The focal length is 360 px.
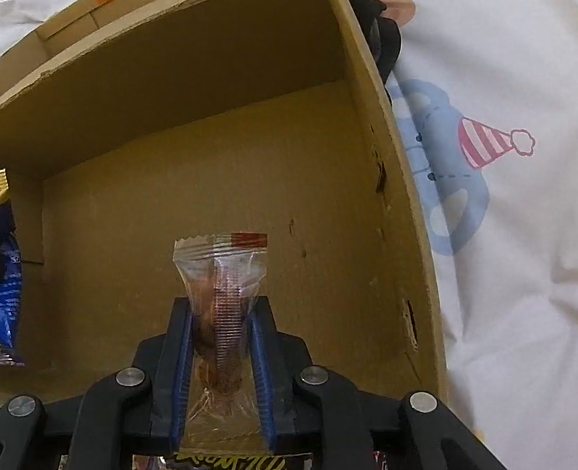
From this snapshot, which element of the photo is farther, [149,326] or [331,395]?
[149,326]

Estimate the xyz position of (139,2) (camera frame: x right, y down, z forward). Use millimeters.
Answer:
(-131, -221, 265)

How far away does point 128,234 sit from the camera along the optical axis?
0.24 meters

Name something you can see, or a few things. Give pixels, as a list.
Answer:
- clear snack packet [221, 273]

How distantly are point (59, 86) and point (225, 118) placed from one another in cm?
11.2

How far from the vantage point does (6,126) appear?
0.574 ft

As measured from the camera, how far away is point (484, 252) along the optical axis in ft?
0.59

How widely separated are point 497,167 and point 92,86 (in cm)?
24.0

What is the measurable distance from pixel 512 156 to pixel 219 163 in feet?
0.62

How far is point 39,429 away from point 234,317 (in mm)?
64

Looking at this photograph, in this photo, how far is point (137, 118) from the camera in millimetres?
217

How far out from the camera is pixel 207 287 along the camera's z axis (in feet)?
0.34

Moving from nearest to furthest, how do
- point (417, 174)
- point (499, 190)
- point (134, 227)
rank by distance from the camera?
point (499, 190), point (417, 174), point (134, 227)

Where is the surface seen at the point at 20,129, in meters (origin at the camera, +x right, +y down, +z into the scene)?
(-0.177, -0.071, 0.183)

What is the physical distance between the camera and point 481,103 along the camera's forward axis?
200 millimetres

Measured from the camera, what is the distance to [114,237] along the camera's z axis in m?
0.24

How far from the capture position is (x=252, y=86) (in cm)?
20.9

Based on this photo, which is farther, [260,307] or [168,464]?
[168,464]
